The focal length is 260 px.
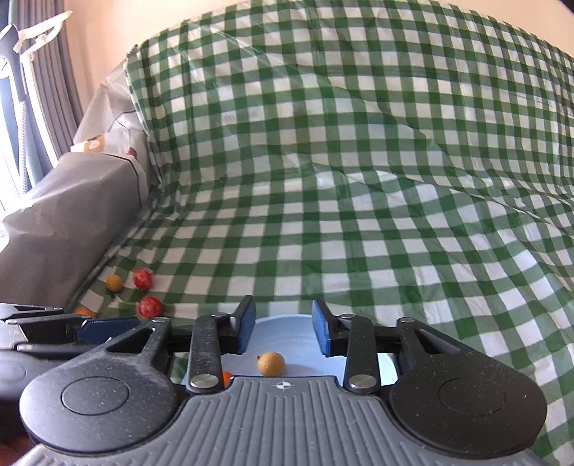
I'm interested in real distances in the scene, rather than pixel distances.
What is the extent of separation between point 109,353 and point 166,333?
0.073ft

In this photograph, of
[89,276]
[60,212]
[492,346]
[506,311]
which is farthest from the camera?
[89,276]

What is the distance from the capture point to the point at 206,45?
0.476m

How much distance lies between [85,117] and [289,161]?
59.5 centimetres

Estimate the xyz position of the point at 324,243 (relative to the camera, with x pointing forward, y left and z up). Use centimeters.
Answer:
(39.5, -6.1, -0.5)

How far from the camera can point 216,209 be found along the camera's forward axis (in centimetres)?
50.8

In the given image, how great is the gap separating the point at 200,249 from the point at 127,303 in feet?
0.476

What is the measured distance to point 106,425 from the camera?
35 mm

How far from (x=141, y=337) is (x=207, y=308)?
24.7cm

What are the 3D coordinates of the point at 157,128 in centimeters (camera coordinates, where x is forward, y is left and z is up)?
(54.7, 29.6, 26.4)

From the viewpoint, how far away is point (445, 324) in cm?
25.9

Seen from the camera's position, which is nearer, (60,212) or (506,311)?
(506,311)

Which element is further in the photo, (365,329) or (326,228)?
(326,228)

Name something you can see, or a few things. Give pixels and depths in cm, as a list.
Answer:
- tan fruit [271, 363]: 23.1 cm
- bowl [283, 324]: 26.7 cm

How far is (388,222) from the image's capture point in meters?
0.417

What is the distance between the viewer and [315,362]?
0.248 metres

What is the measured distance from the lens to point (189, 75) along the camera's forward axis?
504mm

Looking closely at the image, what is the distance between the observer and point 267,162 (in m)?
0.534
